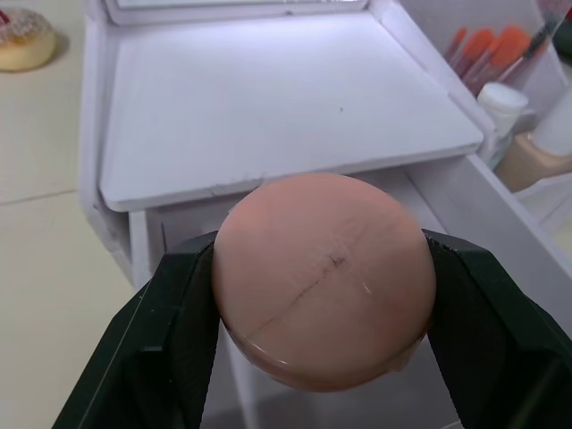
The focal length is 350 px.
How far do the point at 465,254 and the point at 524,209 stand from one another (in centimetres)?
8.4

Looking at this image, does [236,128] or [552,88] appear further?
[552,88]

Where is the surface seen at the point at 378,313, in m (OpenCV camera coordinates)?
(0.022, 0.023, 0.081)

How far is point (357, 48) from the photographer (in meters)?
0.193

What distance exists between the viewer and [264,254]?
0.289 ft

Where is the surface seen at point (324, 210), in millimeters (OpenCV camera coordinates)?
(11, -1, 95)

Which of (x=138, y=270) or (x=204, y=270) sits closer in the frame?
(x=204, y=270)

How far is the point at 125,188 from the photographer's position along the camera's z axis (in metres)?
0.121

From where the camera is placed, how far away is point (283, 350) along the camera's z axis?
7.7cm

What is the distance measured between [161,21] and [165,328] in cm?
18.9

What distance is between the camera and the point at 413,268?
0.285 ft

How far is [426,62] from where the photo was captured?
0.183m

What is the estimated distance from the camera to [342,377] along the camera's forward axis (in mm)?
75

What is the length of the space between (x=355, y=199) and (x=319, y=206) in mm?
10

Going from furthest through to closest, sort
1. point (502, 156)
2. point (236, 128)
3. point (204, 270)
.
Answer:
point (502, 156), point (236, 128), point (204, 270)

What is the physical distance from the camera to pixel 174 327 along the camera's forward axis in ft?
0.209

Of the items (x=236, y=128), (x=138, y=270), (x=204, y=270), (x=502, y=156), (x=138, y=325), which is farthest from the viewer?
(x=502, y=156)

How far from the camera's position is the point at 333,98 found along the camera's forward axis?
0.162 metres

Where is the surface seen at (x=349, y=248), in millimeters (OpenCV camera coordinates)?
(16, 9, 89)

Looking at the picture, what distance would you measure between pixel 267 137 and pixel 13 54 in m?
0.380

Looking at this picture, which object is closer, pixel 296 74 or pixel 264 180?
pixel 264 180

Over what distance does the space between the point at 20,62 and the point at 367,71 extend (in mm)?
386
